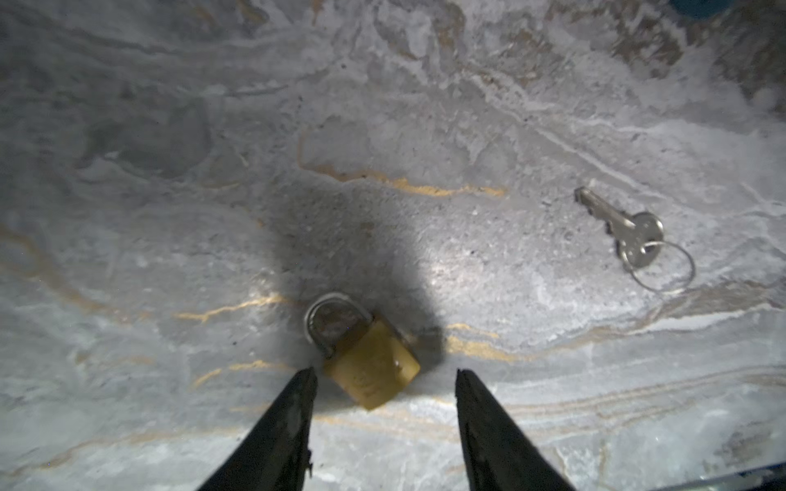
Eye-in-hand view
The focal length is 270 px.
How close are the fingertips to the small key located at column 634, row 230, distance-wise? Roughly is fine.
11 cm

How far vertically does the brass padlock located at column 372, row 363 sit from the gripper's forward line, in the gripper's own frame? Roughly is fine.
1 cm up

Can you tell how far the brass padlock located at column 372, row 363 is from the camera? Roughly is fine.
9 cm

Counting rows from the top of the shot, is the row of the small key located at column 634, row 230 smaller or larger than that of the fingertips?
smaller

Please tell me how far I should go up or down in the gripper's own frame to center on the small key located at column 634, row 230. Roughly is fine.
4 cm up

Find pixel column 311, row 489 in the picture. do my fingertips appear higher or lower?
higher

